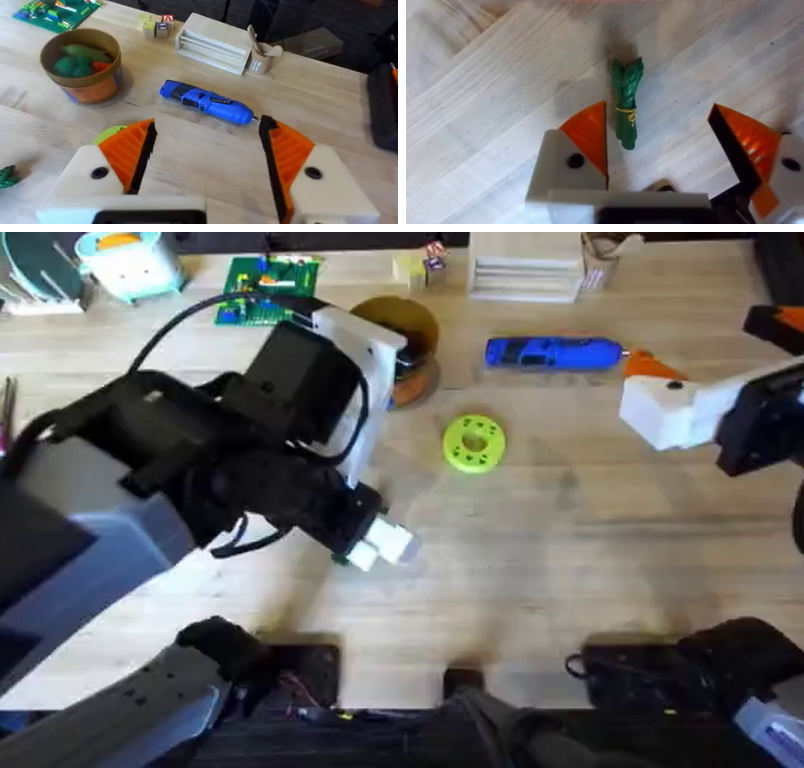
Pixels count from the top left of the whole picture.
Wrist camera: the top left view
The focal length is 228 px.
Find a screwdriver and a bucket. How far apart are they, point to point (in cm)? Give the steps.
Screwdriver: pixel (206, 102), depth ≈ 47.3 cm
Bucket: pixel (80, 65), depth ≈ 42.0 cm
Gap in the image plane ≈ 24.3 cm
Depth gap = 47.3 - 42.0 = 5.3 cm
Straight-line distance = sqrt(gap in the image plane^2 + depth gap^2) = sqrt(24.3^2 + 5.3^2) = 24.9 cm
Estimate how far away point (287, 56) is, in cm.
63.0
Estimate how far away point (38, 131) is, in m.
0.447
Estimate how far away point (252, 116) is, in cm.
47.3
